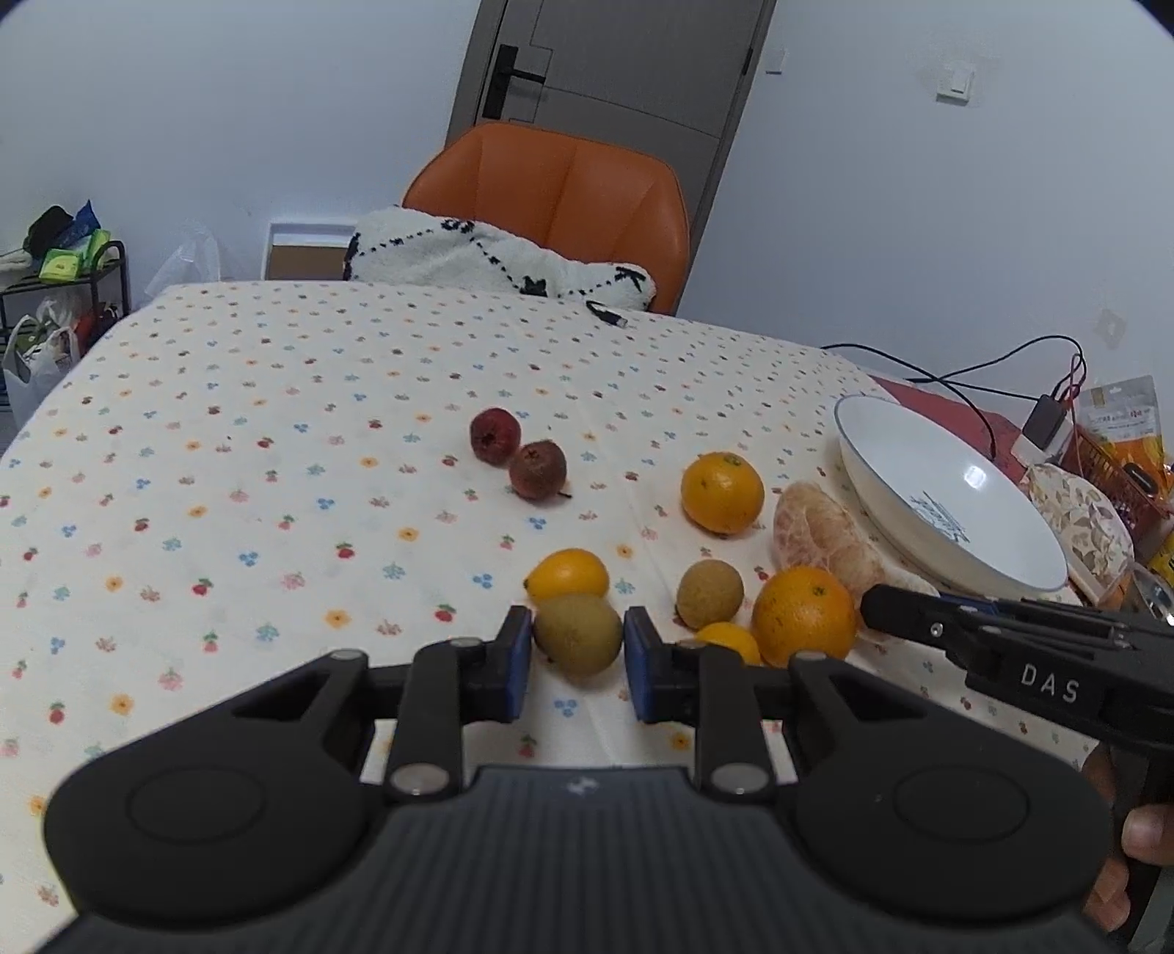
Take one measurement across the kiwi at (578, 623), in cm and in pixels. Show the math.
Physical size: about 2.6 cm
Endpoints: (578, 594), (578, 676)
Size in pixels = 676 - 594 = 82 px
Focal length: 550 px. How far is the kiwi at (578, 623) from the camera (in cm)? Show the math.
Depth = focal length * physical size / size in pixels = 550 * 2.6 / 82 = 17.4 cm
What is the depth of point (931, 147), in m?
0.845
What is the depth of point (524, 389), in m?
0.327
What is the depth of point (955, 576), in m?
0.252
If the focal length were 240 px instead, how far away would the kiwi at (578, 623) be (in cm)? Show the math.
Depth = focal length * physical size / size in pixels = 240 * 2.6 / 82 = 7.6 cm
